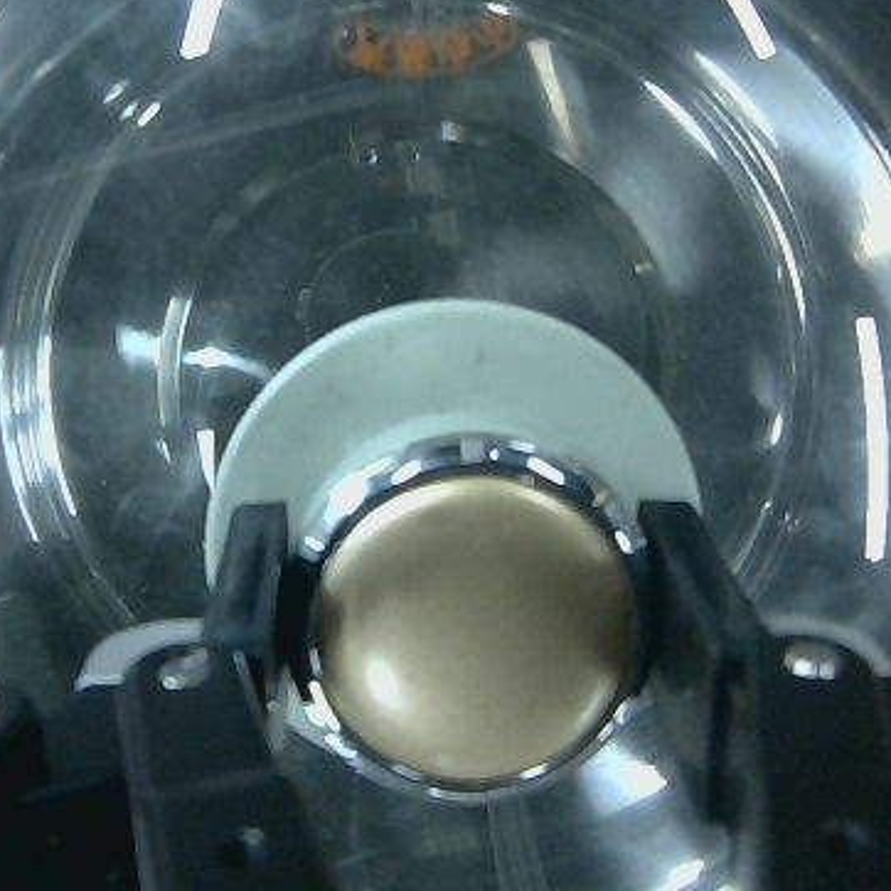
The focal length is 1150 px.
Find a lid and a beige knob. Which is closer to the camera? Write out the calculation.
Lid: pixel (326, 30), depth ~ 21.0 cm
Beige knob: pixel (473, 601), depth ~ 13.1 cm
Comparison: 13.1 < 21.0
Closer: beige knob
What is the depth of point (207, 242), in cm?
24.9
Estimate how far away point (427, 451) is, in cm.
13.3
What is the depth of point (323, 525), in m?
0.14
